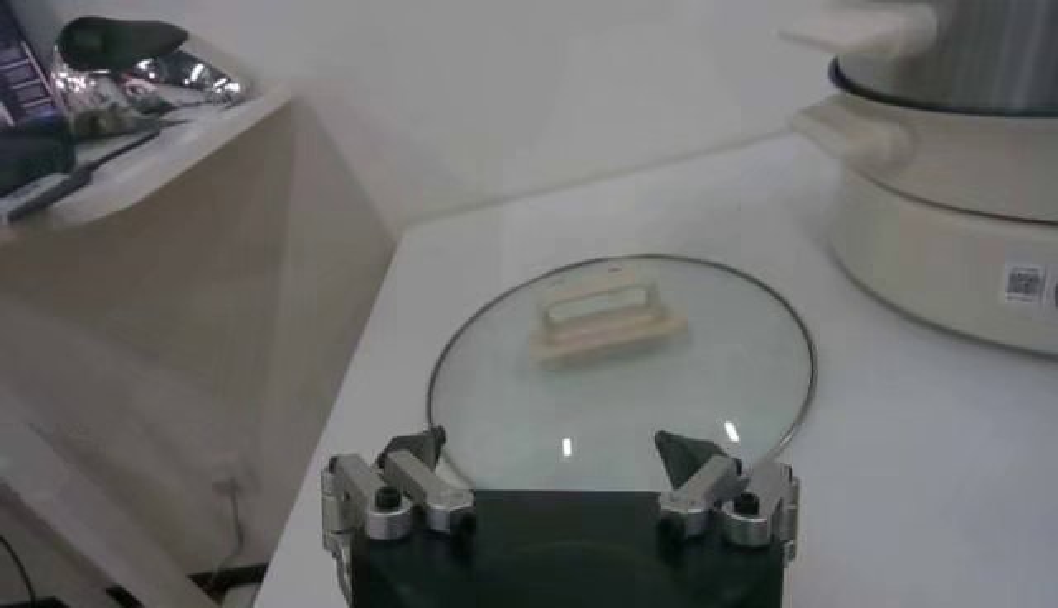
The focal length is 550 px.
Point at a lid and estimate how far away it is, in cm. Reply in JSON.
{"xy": [633, 347], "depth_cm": 41.1}
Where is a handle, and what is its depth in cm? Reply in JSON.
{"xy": [886, 32], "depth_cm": 27.9}
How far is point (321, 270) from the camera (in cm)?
77.3
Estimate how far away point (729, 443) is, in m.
0.32
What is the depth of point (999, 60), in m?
0.26
